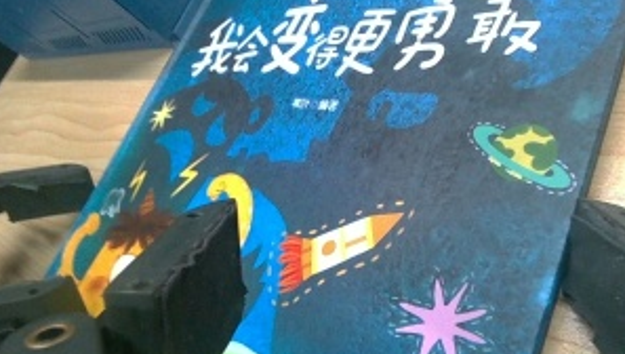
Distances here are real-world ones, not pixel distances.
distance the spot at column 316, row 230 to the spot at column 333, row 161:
0.03 m
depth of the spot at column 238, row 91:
0.21 m
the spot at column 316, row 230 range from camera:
0.13 m
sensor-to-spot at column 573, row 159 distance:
0.10 m
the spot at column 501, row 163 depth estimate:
0.10 m
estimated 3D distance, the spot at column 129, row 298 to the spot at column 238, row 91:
0.15 m
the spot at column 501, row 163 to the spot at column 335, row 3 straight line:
0.12 m
